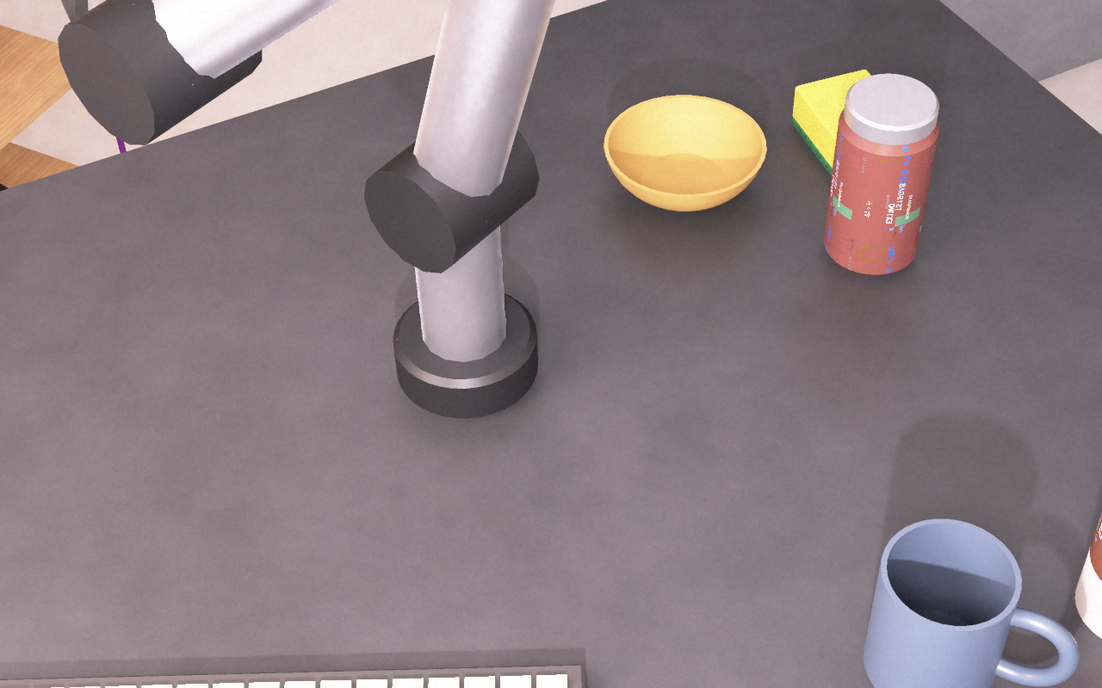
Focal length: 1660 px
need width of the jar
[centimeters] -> 6.2
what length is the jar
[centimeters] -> 13.4
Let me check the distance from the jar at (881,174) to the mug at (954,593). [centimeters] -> 28.0
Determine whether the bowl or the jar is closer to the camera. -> jar
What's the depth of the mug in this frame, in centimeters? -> 90.1
